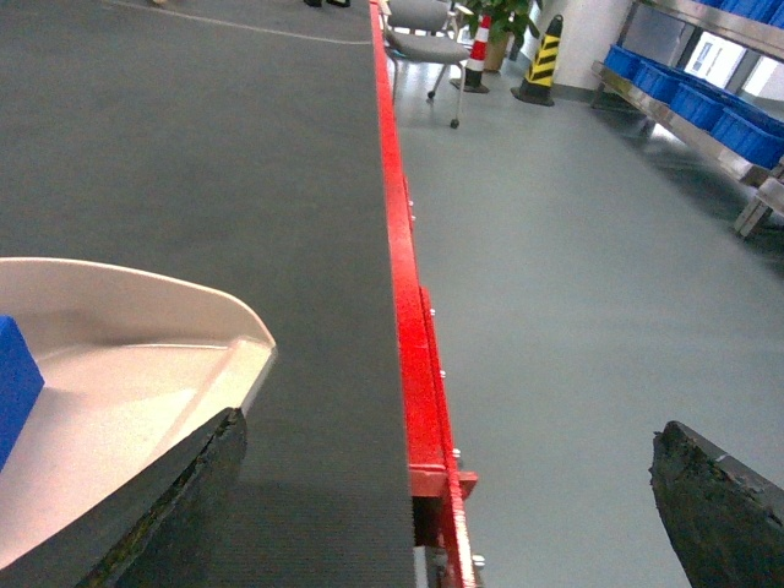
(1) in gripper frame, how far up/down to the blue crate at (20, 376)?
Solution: 3.1 inches down
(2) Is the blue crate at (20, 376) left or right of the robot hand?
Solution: left
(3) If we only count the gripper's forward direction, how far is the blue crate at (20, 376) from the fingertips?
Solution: 4.2 inches
